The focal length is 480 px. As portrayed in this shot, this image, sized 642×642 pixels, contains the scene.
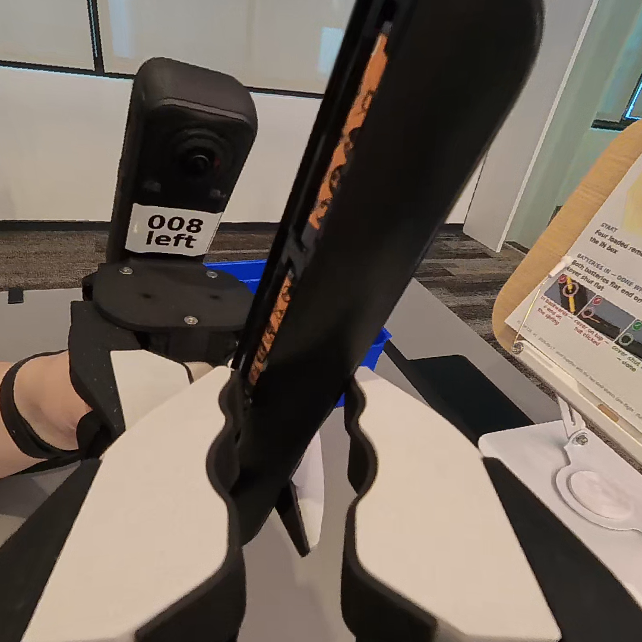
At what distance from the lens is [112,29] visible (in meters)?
2.524

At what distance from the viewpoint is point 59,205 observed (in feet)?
8.764

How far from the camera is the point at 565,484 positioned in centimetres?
49.9

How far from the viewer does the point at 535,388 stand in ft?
2.199

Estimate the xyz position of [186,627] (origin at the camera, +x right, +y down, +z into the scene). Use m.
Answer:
(-0.019, 0.044, 0.061)

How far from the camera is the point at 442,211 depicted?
97mm

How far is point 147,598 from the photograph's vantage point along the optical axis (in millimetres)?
61

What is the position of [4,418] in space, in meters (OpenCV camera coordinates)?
(-0.207, 0.066, 0.297)

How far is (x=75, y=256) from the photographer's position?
2.466 m

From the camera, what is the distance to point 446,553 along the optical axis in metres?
0.070

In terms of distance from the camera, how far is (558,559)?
0.230 feet

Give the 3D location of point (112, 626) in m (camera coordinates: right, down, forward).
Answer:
(-0.028, 0.041, 0.057)
